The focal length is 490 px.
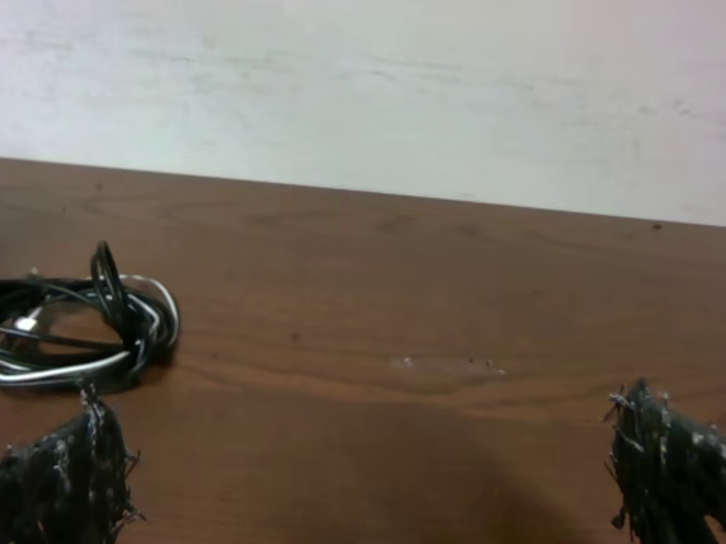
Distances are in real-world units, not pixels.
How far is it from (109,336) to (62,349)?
3.0 centimetres

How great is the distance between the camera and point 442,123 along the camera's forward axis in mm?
548

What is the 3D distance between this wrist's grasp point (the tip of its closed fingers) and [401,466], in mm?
197

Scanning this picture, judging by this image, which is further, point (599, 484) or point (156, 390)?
point (156, 390)

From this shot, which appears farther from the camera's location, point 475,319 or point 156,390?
point 475,319

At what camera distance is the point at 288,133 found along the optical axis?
0.57 meters

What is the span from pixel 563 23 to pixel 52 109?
577 mm

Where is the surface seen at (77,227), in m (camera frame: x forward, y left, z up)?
(0.480, 0.282, 0.044)

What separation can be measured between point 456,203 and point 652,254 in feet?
0.70

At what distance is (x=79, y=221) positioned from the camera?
1.604ft

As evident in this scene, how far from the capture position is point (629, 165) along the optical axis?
0.56m

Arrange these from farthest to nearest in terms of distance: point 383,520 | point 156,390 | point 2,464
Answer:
point 156,390 > point 383,520 > point 2,464

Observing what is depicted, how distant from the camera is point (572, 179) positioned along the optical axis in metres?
0.57

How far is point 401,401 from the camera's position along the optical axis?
318 millimetres

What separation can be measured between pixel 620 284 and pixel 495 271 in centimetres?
11.7

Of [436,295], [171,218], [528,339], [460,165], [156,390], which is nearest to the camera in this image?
[156,390]

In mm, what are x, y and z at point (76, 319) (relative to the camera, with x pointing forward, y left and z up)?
(365, 215, -36)

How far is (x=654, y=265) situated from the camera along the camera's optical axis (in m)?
0.49

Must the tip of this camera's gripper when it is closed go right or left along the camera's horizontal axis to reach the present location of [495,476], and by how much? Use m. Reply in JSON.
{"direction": "right", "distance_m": 0.075}

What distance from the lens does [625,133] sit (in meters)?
0.54

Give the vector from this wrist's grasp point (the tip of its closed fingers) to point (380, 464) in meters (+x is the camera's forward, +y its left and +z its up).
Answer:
(0.180, -0.011, -0.074)

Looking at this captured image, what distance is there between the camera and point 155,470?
0.862 feet

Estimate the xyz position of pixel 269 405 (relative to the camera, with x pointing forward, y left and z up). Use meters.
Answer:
(0.307, 0.058, -0.084)

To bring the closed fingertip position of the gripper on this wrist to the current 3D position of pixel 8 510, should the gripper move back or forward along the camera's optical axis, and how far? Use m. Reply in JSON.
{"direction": "back", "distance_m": 0.029}

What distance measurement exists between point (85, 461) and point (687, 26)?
61.2 centimetres

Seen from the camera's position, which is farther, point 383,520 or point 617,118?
point 617,118

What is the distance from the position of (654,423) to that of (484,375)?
268 millimetres
